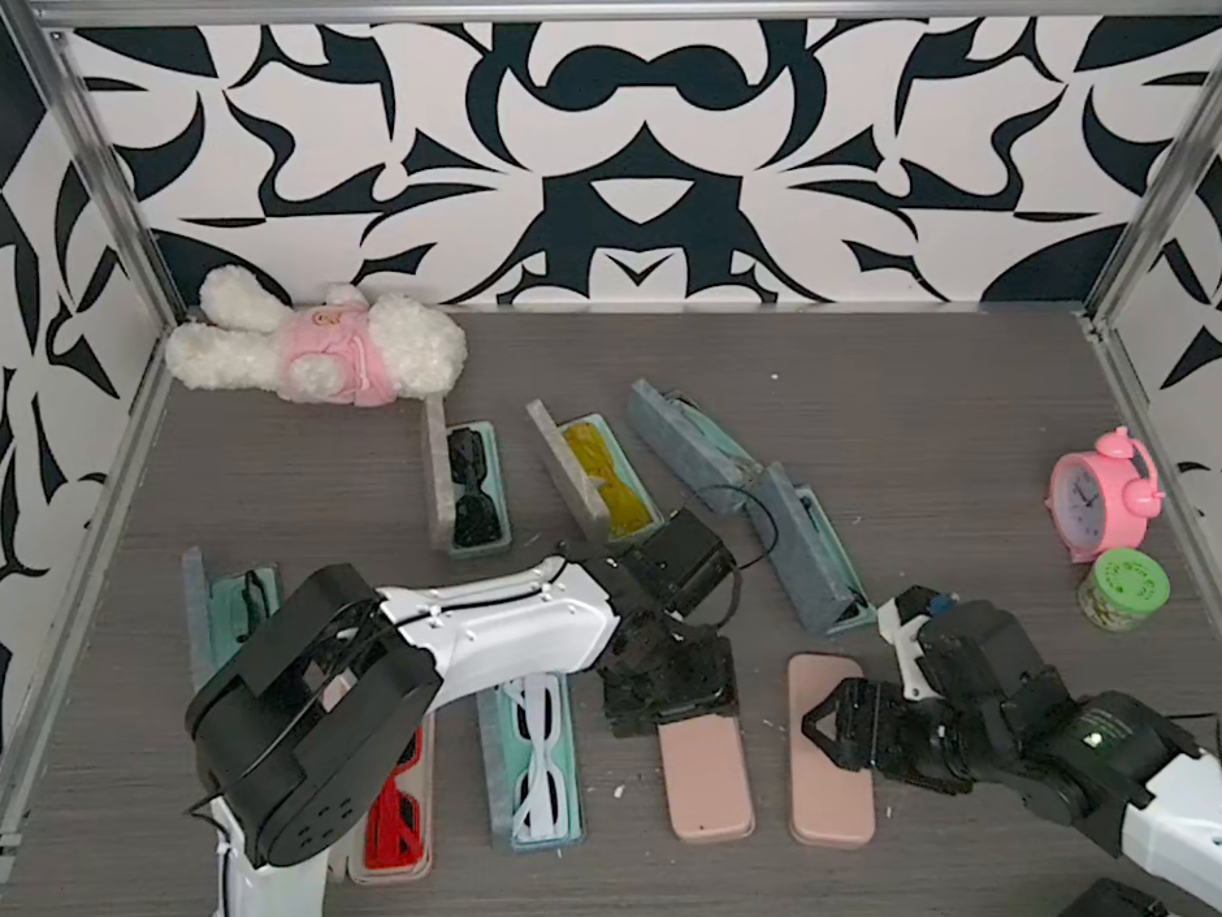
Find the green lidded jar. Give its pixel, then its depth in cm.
(1125, 588), 93.8 cm
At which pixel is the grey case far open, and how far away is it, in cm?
(724, 474), 98.1 cm
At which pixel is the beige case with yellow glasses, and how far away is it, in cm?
(602, 485), 104.7 cm
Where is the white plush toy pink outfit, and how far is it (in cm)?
(368, 353), 106.9 cm
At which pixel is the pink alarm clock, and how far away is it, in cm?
(1101, 500), 94.5 cm
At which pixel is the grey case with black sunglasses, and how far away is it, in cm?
(482, 515), 105.5 cm
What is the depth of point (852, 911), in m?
0.80
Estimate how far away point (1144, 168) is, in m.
1.12
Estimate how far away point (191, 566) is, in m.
0.91
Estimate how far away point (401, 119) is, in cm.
107.2
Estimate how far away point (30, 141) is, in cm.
98.8
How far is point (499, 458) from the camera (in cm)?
106.9
